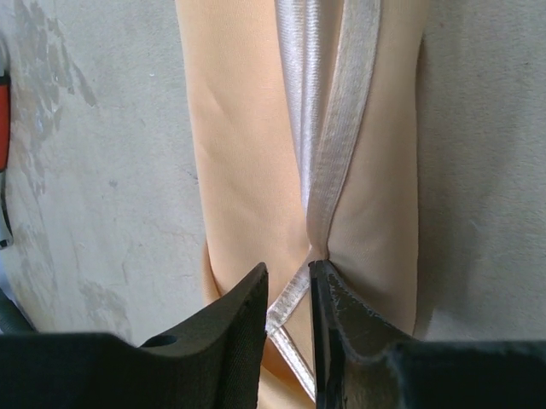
The camera is separated from the point at (194, 229) by 21.7 cm.
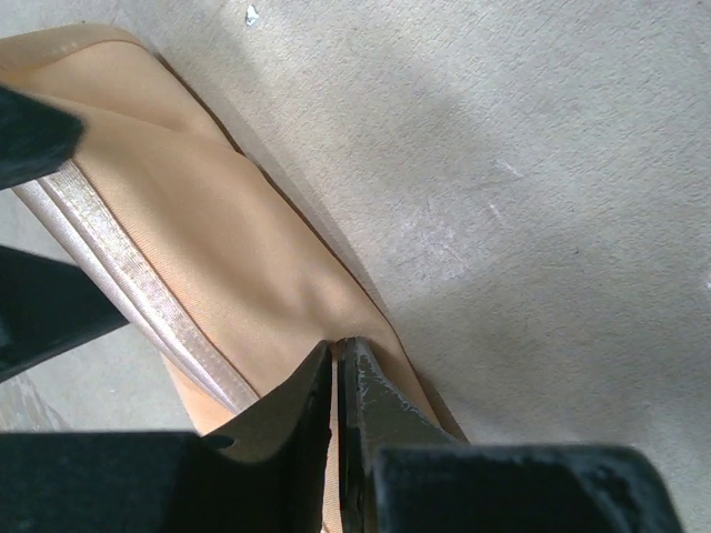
The camera is separated from the point at (422, 423) by 8.6 cm.
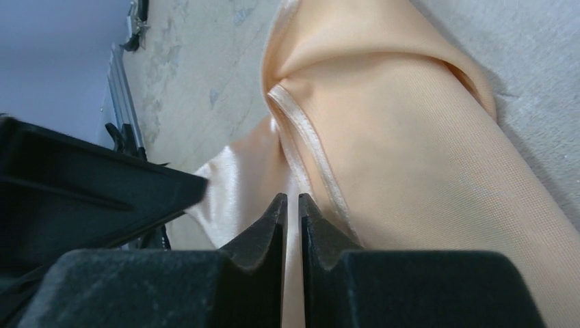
The camera is separated from the point at (139, 52) by 44.0 cm.
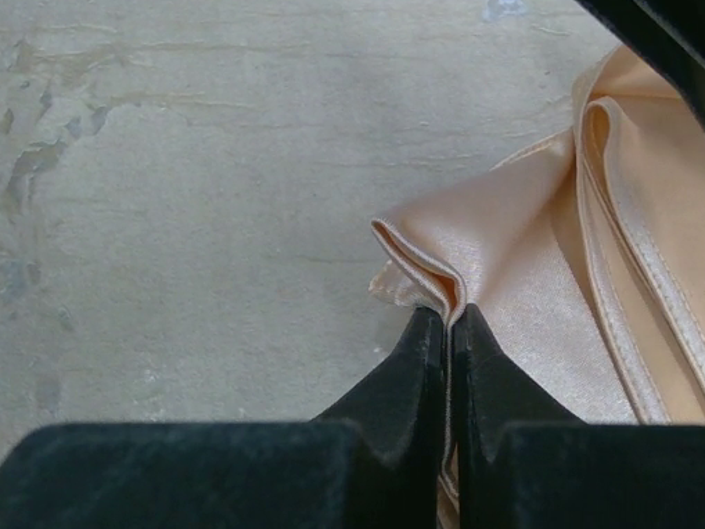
The camera is separated from the point at (442, 255) by 14.7 cm.
